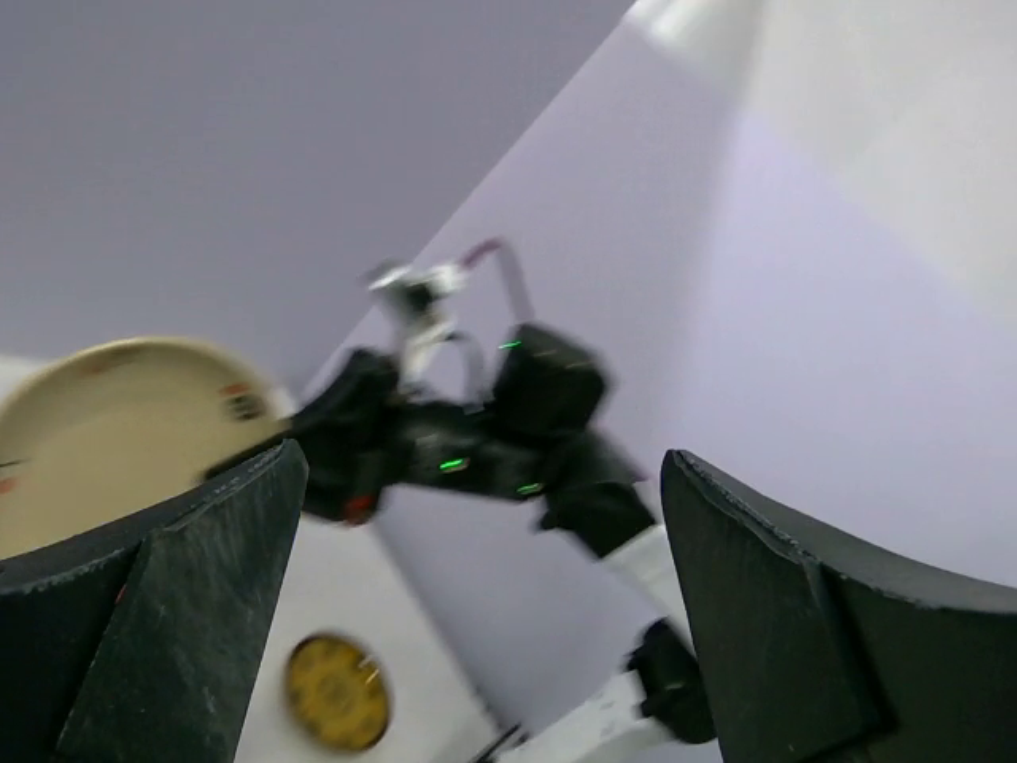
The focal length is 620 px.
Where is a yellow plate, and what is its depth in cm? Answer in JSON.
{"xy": [337, 692], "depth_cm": 75.9}
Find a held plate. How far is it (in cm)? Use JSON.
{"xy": [110, 437], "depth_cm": 32.1}
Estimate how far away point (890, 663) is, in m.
0.06
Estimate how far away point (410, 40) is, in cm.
78.2
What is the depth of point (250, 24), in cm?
65.2
